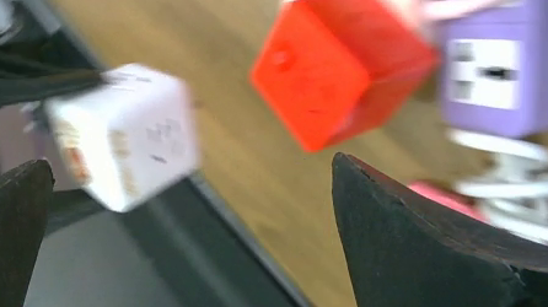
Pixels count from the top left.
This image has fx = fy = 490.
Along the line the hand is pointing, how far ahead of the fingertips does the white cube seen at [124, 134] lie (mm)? 57
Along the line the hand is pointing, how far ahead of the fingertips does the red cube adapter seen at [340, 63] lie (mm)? 77
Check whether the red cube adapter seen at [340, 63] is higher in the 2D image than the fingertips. yes
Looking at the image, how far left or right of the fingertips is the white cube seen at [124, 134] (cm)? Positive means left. 3.4
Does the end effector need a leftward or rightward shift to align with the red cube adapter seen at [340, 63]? right
